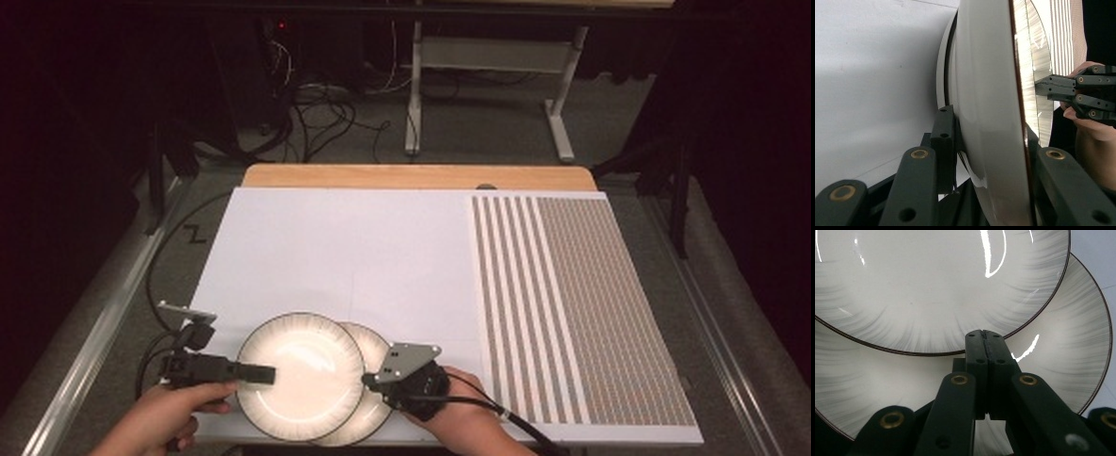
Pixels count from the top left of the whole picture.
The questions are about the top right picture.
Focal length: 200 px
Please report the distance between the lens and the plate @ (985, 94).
2.5 in.
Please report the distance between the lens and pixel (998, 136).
2.5 in.
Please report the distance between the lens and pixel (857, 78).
4.4 in.
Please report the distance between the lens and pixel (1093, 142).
13.3 in.
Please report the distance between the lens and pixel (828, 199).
2.0 in.
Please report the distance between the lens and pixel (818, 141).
3.8 in.
